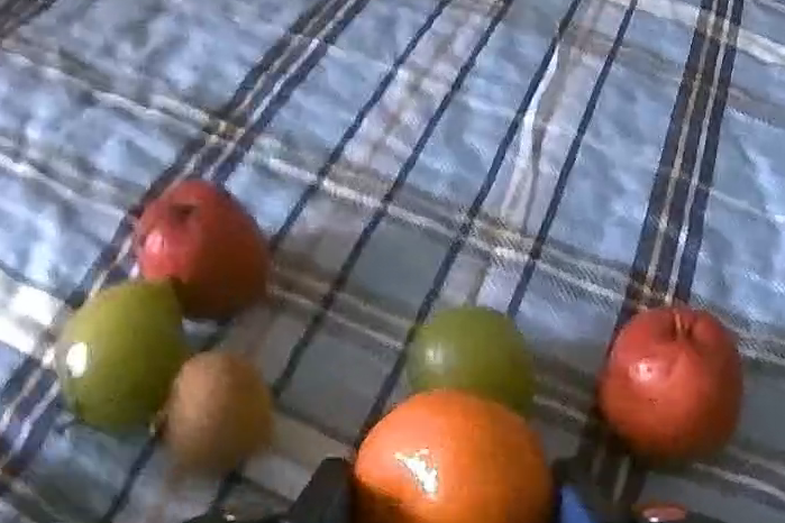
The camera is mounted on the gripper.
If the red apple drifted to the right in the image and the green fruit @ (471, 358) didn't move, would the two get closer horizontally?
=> no
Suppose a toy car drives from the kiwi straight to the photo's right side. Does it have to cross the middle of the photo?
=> yes
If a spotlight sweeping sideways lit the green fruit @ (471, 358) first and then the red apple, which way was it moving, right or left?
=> right
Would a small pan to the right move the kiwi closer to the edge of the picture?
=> yes
